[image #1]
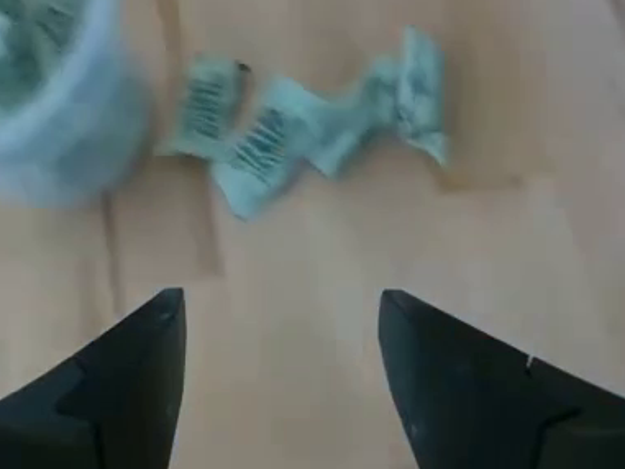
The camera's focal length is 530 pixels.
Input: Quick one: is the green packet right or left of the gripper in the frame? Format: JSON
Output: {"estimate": "left"}
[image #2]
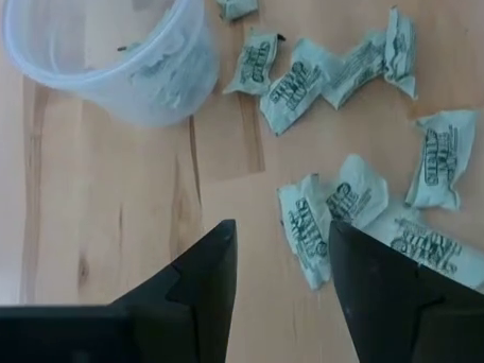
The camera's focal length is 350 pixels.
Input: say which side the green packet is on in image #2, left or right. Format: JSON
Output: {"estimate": "right"}
